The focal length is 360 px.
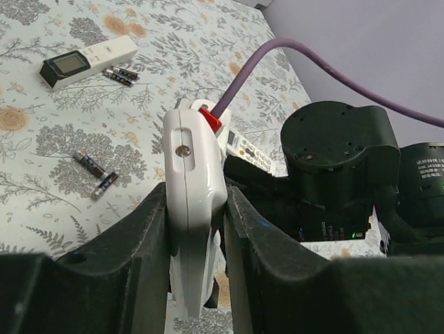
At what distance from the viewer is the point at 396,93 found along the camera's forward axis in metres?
0.80

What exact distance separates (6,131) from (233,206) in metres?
0.32

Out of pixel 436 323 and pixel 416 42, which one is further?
pixel 416 42

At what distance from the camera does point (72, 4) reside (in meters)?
0.49

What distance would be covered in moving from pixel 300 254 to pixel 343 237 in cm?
22.2

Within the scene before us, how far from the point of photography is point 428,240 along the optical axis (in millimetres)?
254

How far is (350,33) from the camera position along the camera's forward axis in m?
0.85

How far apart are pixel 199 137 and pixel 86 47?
1.379ft

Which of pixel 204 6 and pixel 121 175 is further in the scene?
pixel 204 6

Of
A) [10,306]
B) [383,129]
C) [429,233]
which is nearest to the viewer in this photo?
[10,306]

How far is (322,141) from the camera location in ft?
0.75

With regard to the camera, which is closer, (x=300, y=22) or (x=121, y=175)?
(x=121, y=175)

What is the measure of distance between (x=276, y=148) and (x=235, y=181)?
1.213ft

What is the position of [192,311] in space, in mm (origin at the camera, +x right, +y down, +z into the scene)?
(-16, 76, 193)

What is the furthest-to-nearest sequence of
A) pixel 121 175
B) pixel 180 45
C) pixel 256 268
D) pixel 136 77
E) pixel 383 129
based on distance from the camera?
pixel 180 45, pixel 136 77, pixel 121 175, pixel 383 129, pixel 256 268

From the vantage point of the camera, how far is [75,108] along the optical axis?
0.41 meters

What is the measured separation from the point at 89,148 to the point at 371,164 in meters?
0.30

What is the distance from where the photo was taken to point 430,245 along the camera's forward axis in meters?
0.25

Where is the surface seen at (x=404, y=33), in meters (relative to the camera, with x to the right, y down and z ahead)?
(0.394, -0.287, 0.775)

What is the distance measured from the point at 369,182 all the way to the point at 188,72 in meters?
0.42

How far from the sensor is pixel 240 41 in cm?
78.1

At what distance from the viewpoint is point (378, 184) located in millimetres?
249

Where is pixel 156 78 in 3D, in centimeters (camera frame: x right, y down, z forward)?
(-10.0, -13.5, 54.0)
